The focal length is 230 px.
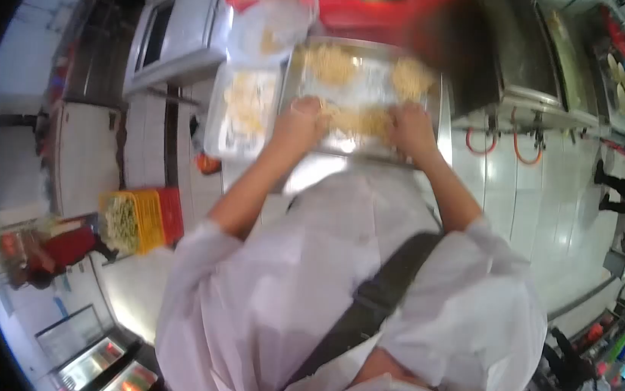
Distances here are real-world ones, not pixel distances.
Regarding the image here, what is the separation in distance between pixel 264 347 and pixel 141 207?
1.54m

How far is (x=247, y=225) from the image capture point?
38.2cm

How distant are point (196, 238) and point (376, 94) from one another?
0.48 meters

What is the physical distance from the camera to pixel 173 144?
1587mm

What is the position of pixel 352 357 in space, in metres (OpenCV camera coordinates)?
(0.025, 0.113, 0.131)

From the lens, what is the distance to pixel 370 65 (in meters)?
0.50

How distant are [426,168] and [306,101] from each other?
0.25m

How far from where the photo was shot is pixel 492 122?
739 mm

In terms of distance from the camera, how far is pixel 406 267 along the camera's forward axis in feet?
0.64

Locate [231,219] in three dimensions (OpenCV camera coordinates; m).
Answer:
(-0.139, 0.041, 0.381)

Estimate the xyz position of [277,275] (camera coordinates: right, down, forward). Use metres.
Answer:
(-0.031, 0.069, 0.192)

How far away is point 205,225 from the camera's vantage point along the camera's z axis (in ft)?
1.19

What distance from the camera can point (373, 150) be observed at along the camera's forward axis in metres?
0.51

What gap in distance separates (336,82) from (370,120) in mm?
126

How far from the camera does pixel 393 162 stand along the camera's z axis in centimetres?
52.4

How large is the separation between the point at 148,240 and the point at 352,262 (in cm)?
157.8

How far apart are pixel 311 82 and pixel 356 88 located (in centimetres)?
11.2

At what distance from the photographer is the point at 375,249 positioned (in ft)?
0.72
